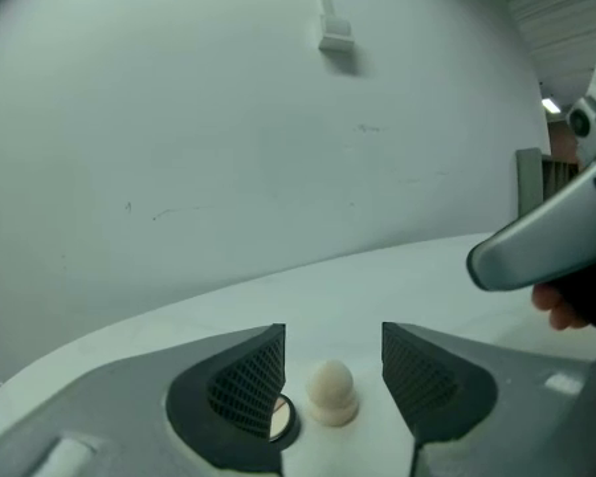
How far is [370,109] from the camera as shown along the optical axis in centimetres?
44.1

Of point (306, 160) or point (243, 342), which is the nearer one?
point (243, 342)

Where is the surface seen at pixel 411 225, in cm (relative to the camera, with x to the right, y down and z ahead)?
(33.0, -3.5, 52.4)

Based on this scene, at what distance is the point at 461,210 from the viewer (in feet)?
1.852

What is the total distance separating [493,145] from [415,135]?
0.520m

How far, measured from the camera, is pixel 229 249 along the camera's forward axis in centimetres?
43.6

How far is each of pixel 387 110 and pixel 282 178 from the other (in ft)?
1.147

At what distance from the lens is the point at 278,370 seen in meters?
0.091

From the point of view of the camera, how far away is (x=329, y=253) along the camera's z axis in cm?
48.2

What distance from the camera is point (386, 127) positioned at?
18.07 inches

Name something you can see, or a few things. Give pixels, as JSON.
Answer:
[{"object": "sponge", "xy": [330, 392]}, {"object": "round compact", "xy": [277, 419]}]

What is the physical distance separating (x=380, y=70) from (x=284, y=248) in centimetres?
55.7

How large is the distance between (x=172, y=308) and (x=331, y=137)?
0.505m

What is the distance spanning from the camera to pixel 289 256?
1.521 ft

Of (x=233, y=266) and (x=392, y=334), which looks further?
(x=233, y=266)

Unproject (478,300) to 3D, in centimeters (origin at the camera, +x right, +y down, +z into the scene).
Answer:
(24.4, 9.1, 20.2)

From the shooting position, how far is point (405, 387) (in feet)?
0.229

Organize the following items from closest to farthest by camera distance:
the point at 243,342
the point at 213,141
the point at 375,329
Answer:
the point at 243,342, the point at 375,329, the point at 213,141
